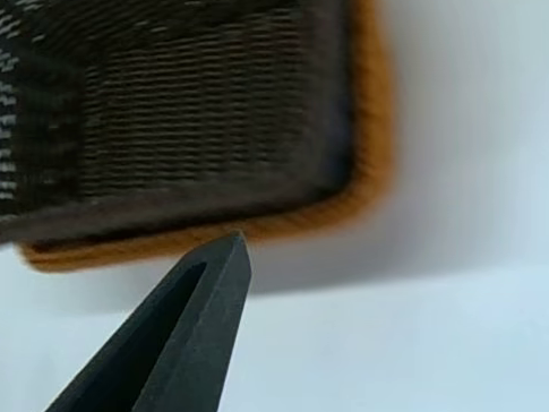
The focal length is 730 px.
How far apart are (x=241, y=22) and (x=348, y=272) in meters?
0.21

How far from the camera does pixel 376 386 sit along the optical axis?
1.579ft

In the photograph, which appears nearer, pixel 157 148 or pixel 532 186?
pixel 532 186

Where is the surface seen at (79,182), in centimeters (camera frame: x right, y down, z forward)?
(-15.0, -1.6, 64.5)

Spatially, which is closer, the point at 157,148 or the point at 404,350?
the point at 404,350

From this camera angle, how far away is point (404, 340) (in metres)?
0.48

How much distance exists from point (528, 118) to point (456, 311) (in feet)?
0.45

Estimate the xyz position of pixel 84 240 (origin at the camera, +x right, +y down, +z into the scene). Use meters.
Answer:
(-0.125, 0.026, 0.544)

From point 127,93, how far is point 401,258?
0.914 feet

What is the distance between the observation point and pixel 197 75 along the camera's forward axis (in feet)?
1.99

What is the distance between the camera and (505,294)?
0.44 meters

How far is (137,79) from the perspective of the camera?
64.4cm

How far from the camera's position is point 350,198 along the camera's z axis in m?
0.45

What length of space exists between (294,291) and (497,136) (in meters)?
0.18

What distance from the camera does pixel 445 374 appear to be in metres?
0.46

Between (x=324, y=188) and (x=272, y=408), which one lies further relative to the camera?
(x=272, y=408)

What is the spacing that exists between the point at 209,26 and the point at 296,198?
0.22m

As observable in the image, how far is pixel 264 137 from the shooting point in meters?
0.55

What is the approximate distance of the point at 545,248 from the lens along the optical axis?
0.44 m

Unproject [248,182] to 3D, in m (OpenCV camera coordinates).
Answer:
(-0.013, -0.013, 0.445)

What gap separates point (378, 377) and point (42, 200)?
0.30 metres
